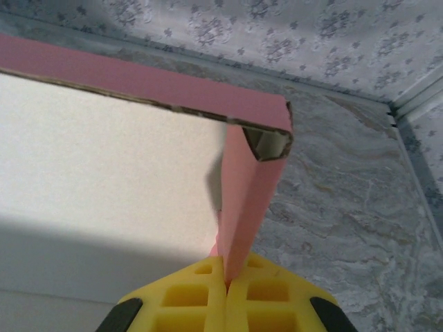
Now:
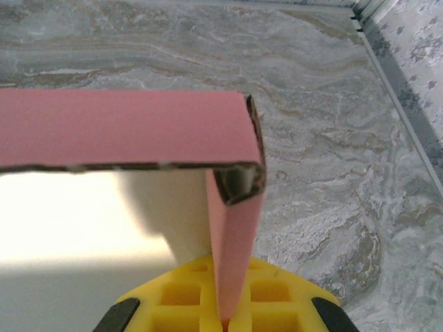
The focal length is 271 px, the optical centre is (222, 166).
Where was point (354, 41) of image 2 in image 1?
[389, 135]
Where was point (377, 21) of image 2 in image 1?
[410, 121]
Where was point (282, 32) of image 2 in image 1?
[325, 115]
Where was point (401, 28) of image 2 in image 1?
[433, 132]
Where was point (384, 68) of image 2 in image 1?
[413, 164]
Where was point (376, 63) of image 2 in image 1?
[406, 159]
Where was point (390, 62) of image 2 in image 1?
[420, 159]
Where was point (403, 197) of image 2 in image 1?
[424, 296]
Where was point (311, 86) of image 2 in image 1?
[344, 168]
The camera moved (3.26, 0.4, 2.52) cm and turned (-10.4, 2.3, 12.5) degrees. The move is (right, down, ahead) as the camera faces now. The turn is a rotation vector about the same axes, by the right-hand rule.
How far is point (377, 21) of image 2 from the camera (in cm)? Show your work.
In image 1: (410, 121)
Lens distortion: small
Corrected for the turn = (410, 121) rotated by (10.4, -2.3, -12.5) degrees = (385, 30)
Shift in y = 30 - 21 = 9 px, too small to triangulate
Estimated depth ≈ 51.2 cm
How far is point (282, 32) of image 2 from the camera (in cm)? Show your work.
In image 1: (325, 115)
Lens distortion: small
Corrected for the turn = (325, 115) rotated by (10.4, -2.3, -12.5) degrees = (299, 42)
Shift in x = 299 - 282 = 17 px
Pixels from centre = 299 - 222 = 77 px
Depth = (focal length × move right - pixels from centre × move ahead) / shift = (271 × 3.26 - 77 × 2.52) / 17 = (883.46 - 194.04) / 17 = 689.42 / 17 = 40.6 cm
